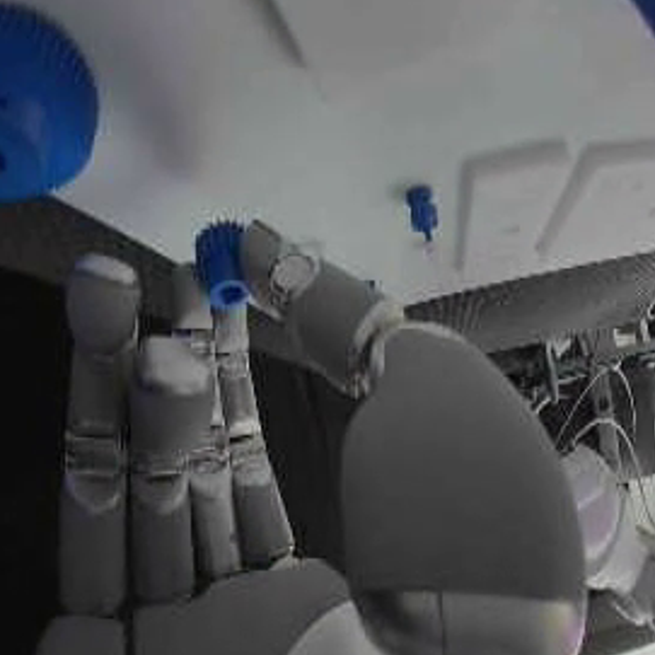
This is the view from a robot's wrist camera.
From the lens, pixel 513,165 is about 5 inches away.
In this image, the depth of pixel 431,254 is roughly 9 inches.
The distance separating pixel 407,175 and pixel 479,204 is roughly 2 inches.
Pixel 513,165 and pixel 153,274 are 8 inches apart.
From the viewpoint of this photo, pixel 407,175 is 6 inches away.
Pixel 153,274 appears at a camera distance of 8 inches.
